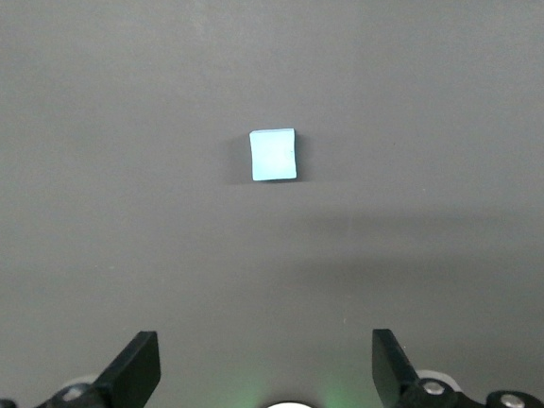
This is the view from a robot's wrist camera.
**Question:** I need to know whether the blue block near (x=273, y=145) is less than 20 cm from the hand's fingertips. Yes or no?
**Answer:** no

